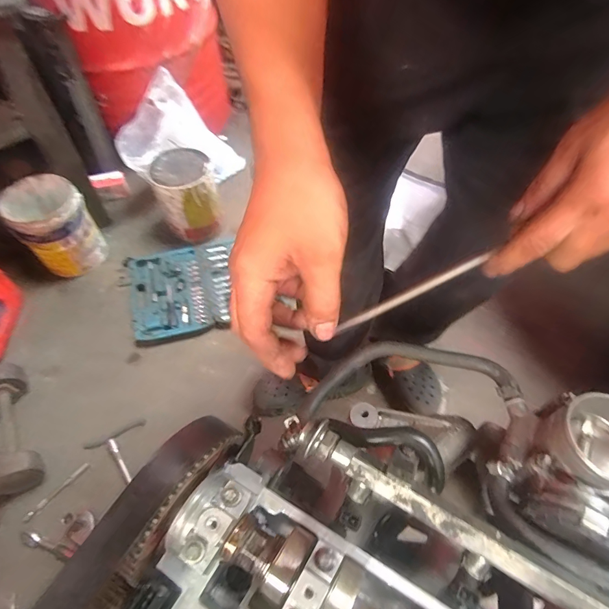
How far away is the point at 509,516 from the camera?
28.1 cm

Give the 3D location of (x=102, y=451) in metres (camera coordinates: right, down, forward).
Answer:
(-0.434, 0.320, 0.848)

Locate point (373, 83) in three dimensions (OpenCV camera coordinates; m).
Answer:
(0.071, -0.221, 0.427)

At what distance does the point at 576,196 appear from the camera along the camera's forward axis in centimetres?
25.3

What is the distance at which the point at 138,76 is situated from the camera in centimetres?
121.4

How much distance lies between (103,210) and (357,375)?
3.099 ft

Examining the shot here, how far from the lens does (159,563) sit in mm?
260

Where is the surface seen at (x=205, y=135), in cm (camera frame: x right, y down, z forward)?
(-30.8, -51.8, 131.5)

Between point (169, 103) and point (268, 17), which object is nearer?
point (268, 17)

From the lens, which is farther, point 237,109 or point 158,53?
point 237,109

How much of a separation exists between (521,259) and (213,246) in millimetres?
1015

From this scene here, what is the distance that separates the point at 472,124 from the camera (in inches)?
18.47

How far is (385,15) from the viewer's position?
0.41 meters

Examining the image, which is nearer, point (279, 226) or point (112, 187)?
point (279, 226)

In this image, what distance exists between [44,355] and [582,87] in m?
1.15

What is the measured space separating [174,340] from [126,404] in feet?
0.61

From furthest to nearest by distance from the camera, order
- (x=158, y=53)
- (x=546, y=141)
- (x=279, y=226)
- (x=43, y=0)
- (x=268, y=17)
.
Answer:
(x=158, y=53) → (x=43, y=0) → (x=546, y=141) → (x=268, y=17) → (x=279, y=226)

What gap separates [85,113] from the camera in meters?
1.23

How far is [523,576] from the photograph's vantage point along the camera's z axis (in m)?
0.24

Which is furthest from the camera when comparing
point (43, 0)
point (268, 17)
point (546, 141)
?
point (43, 0)

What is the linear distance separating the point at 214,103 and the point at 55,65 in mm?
489

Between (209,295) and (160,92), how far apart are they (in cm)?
59.0

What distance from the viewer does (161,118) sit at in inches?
48.19
